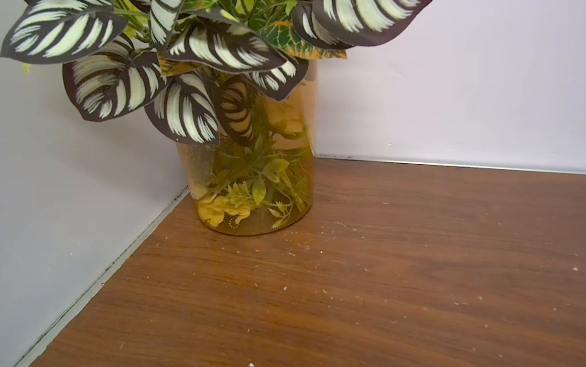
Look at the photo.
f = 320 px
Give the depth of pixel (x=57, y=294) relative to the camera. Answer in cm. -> 28 centimeters, roughly.
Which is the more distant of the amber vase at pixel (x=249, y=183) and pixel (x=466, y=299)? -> The amber vase at pixel (x=249, y=183).
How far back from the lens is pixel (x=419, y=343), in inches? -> Around 9 inches.
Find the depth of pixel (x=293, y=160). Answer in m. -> About 0.33 meters.
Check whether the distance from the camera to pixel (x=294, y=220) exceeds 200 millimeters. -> Yes
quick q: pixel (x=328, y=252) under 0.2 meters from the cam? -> No
